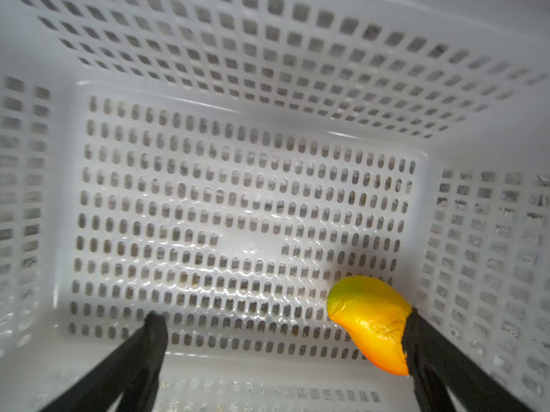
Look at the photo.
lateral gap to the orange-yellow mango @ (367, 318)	right: 5.7 cm
